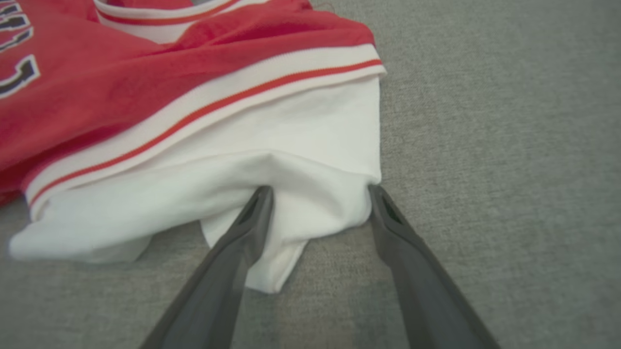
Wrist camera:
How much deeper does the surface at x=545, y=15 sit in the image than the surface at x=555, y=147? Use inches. 1.3
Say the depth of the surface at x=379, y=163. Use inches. 3.9
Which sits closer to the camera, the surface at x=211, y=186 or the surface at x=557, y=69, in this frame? surface at x=211, y=186
